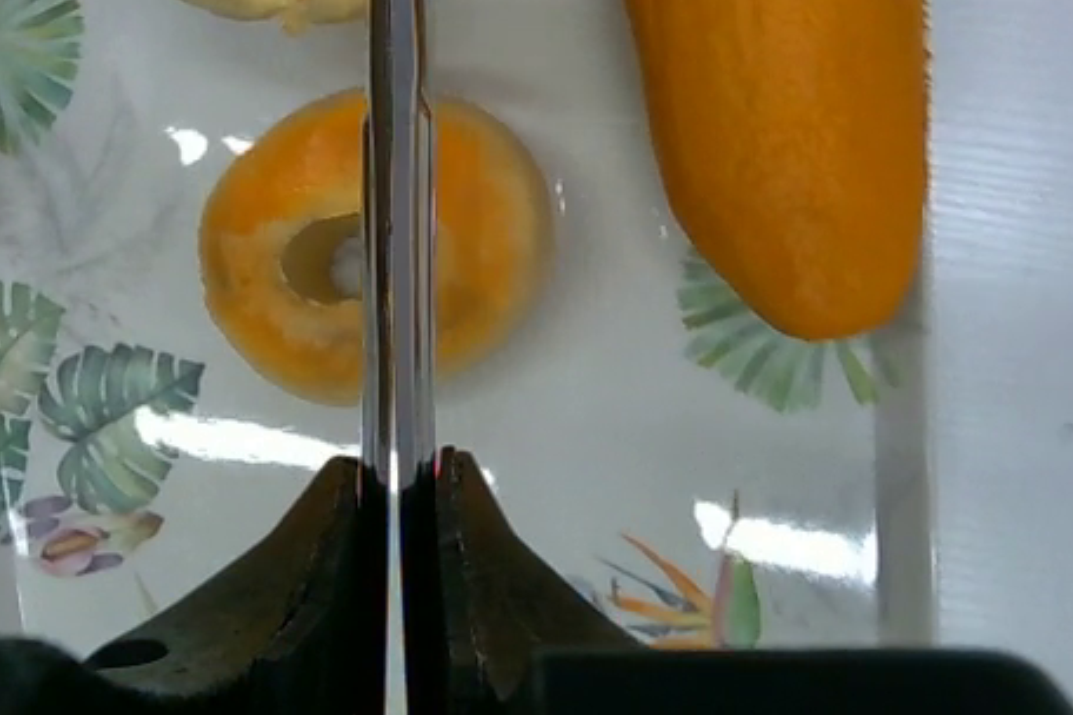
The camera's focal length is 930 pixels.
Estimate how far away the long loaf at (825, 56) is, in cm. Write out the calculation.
True span ≈ 6.3 cm
Opposite edges: (641, 67), (926, 51)
Span in the image = √((926 - 641)² + (67 - 51)²) = 285 px
Distance = focal length · true span / span in the image = 930 · 6.3 / 285 = 20.6 cm
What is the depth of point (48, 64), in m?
0.300
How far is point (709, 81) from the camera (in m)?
0.207
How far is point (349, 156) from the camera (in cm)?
23.6
